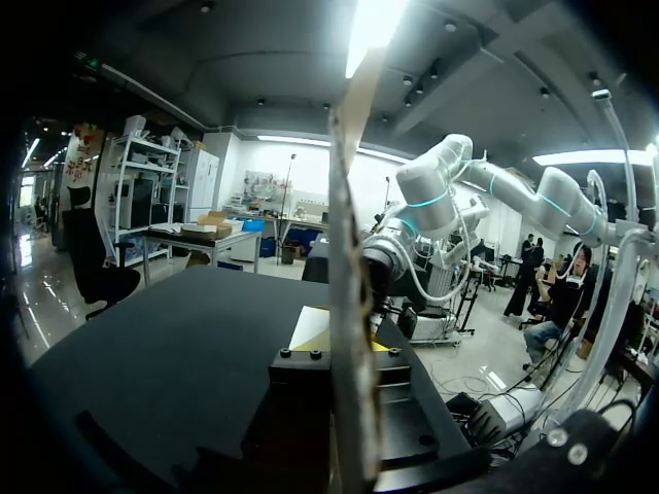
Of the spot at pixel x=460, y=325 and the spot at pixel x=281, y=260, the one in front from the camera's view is the spot at pixel x=460, y=325.
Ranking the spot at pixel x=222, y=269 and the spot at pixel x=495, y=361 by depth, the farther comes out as the spot at pixel x=495, y=361.
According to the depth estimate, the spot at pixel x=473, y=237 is 1.50 m from the camera.
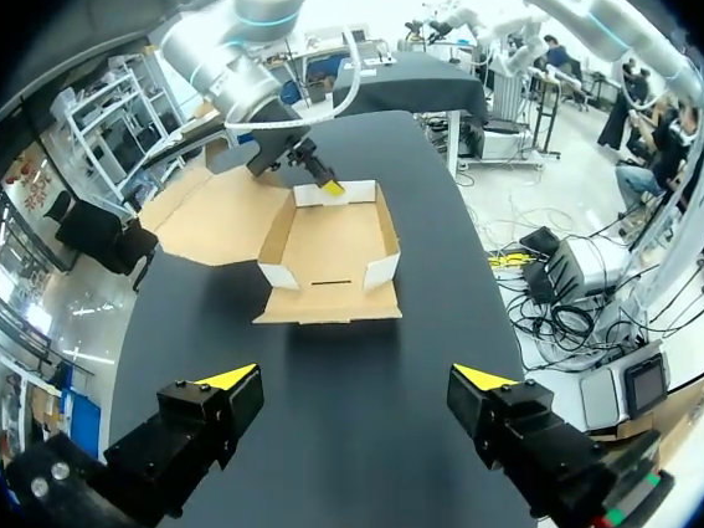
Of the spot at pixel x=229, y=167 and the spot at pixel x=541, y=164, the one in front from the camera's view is the spot at pixel x=229, y=167.
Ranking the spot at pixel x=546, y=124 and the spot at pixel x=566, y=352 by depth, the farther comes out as the spot at pixel x=546, y=124.
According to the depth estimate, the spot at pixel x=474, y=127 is 1.47 m from the camera.
